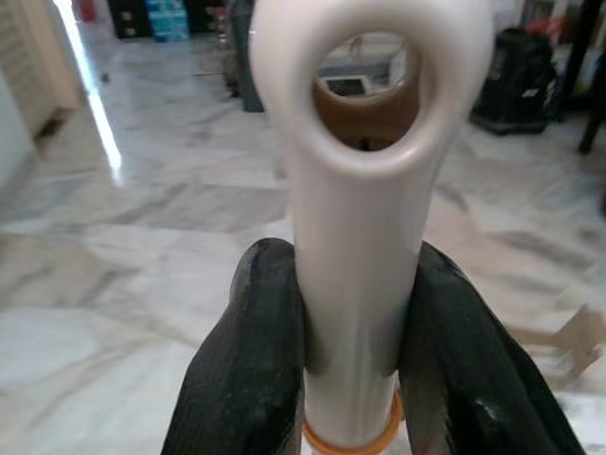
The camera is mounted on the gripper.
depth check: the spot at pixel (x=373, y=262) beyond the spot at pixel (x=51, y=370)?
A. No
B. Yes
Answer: A
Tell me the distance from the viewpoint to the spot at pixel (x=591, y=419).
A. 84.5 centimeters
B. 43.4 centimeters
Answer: A
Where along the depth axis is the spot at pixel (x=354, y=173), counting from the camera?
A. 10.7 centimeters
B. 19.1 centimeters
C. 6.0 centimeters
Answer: C
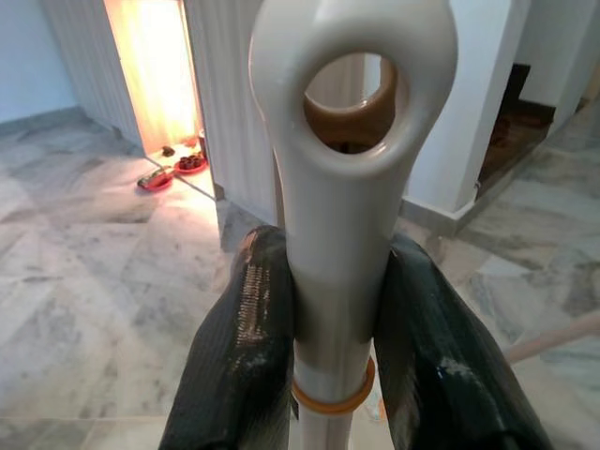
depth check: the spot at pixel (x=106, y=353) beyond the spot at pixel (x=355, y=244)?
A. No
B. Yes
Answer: B
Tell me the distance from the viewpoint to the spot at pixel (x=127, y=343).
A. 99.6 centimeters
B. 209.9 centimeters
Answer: A
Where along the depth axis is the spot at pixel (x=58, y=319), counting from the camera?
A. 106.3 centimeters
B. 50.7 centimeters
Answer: A
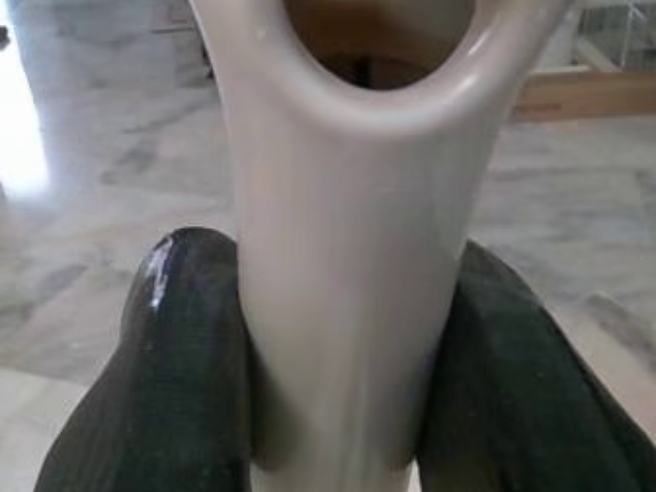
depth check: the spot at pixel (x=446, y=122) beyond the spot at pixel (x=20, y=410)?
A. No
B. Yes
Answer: A
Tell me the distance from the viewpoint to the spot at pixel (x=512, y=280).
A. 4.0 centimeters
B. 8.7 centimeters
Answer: B
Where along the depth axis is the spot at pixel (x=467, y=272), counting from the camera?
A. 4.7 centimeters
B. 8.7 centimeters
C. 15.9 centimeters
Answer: B
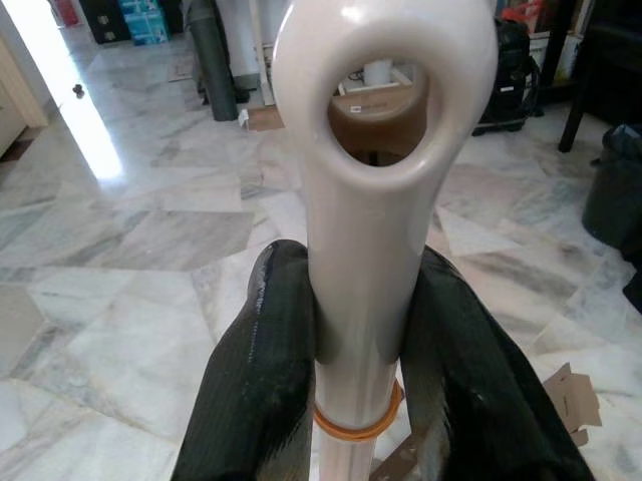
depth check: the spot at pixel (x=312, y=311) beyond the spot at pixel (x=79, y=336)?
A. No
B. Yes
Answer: A
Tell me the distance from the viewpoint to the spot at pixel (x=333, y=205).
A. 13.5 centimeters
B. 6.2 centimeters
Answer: B
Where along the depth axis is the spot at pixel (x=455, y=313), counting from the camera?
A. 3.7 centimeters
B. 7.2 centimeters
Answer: B
